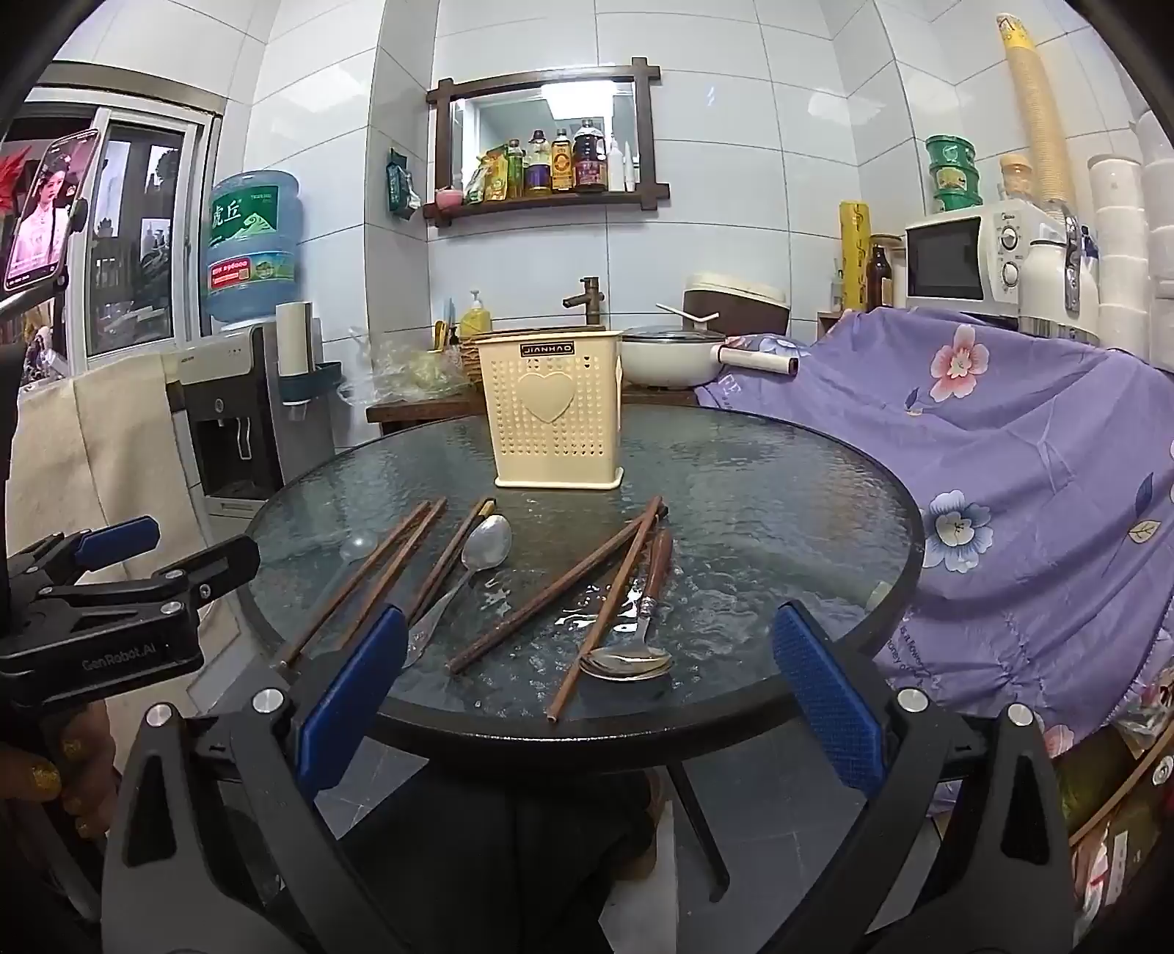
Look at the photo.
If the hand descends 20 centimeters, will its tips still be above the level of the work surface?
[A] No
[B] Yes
A
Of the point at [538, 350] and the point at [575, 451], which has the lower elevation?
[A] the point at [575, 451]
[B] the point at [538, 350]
A
